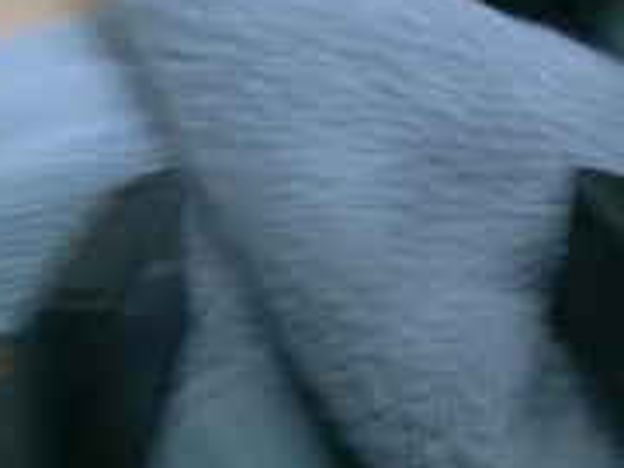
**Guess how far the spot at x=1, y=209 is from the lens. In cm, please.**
Around 9.7 centimeters.

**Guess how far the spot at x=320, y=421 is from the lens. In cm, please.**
Around 10.1 centimeters.

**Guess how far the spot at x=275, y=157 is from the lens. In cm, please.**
Around 10.5 centimeters.

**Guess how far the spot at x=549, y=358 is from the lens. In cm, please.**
Around 9.3 centimeters.

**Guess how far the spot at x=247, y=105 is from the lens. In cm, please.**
Around 11.0 centimeters.

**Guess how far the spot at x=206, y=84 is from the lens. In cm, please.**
Around 11.4 centimeters.

